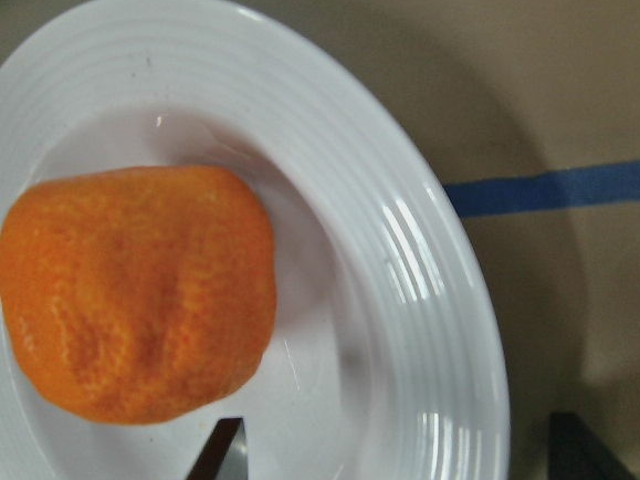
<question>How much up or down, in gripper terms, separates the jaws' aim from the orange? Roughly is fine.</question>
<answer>5 centimetres up</answer>
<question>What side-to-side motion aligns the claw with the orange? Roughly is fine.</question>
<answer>6 centimetres left</answer>
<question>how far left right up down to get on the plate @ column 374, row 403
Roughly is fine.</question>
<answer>1 centimetre left, 1 centimetre up</answer>
